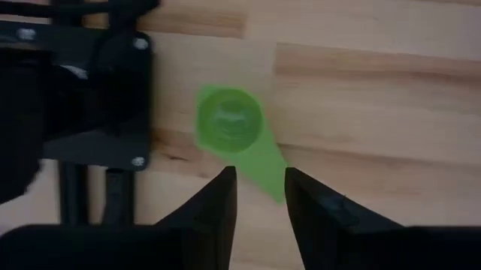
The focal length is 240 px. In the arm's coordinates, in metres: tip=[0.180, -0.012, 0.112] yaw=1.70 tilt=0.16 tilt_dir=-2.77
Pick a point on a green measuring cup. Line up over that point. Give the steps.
Green measuring cup: at (233, 132)
Going straight down, the gripper lands at: (259, 136)
Error right in the image ≈ -0.022 m
Error up in the image ≈ 0.004 m
Image right, in the arm's axes = (cos(yaw), sin(yaw)) = (cos(1.70), sin(1.70)) = (-0.129, 0.992)
Image up, in the arm's axes = (-sin(yaw), cos(yaw)) = (-0.992, -0.129)
Move = error right · image right + error up · image up = -0.022 · (-0.129, 0.992) + 0.004 · (-0.992, -0.129) = (-0.001, -0.022) m
New position = tip + move = (0.180, -0.012) + (-0.001, -0.022) = (0.179, -0.034) m
Distance to move = √((-0.001)² + (-0.022)²) = 0.022 m
Lined up already (within 0.02 m)? 0.022 ≥ 0.02, so no
